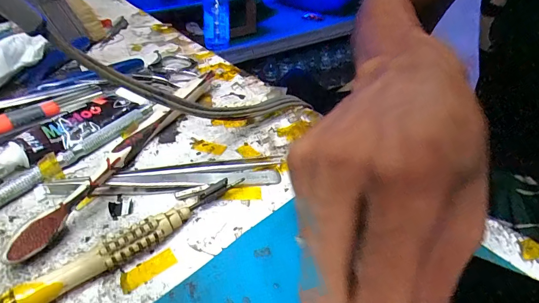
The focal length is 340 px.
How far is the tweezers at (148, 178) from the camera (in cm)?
19.7
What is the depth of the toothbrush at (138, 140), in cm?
21.0
